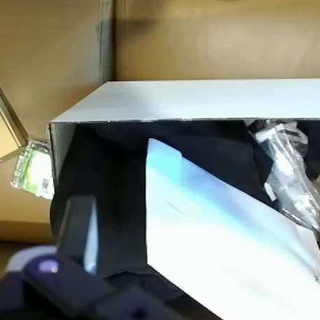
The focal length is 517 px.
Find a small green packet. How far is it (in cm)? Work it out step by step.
Location: (34, 169)
Opposite edges: (31, 193), (44, 142)
Size in the image = sqrt((44 - 31)^2 + (193 - 142)^2) = 53 px
Physical size: about 9.6 cm
Depth = focal length * physical size / size in the image = 517 * 9.6 / 53 = 93.6 cm
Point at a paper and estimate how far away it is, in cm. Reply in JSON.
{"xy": [225, 244], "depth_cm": 60.1}
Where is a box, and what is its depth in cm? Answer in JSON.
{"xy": [210, 101], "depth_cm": 70.3}
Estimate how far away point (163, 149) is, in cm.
68.6
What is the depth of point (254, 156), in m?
0.737
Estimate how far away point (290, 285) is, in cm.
62.8
